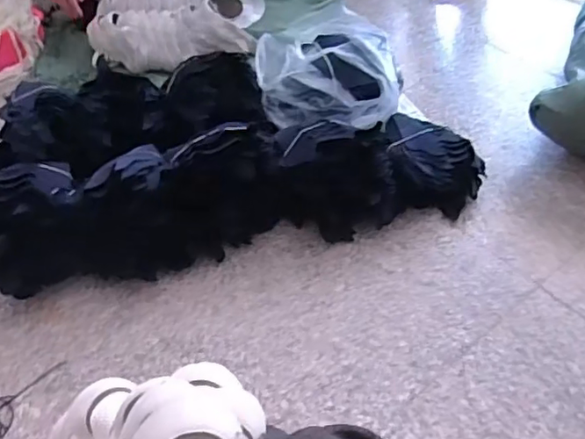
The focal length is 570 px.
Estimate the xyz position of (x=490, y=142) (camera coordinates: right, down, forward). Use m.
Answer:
(0.492, -0.191, 1.414)

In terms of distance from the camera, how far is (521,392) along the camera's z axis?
97.3cm

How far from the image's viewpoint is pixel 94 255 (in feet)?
3.722

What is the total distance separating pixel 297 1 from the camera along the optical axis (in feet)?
6.075

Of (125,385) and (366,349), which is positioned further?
(366,349)

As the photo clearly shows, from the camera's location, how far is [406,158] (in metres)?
1.222

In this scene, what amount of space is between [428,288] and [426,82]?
71.7 centimetres

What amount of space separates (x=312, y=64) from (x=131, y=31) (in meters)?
0.567

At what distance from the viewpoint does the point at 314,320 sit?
107.9cm

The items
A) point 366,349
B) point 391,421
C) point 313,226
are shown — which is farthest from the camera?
point 313,226

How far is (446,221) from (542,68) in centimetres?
74.3

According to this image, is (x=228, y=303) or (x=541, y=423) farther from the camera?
(x=228, y=303)

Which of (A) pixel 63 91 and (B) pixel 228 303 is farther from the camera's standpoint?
(A) pixel 63 91

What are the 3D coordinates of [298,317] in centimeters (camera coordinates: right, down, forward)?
(1.1, 18.5, 108.6)

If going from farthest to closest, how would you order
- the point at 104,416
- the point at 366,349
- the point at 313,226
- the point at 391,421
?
the point at 313,226, the point at 366,349, the point at 391,421, the point at 104,416

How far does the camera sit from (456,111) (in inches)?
58.51

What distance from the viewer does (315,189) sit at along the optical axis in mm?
1131

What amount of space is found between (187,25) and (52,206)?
2.411 ft

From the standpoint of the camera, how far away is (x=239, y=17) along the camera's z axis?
1775mm

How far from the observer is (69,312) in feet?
3.659

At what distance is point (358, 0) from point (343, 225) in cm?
104.9

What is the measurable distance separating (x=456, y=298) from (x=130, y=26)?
3.699 feet

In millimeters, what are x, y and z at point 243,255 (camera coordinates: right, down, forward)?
(-100, 75, 1187)
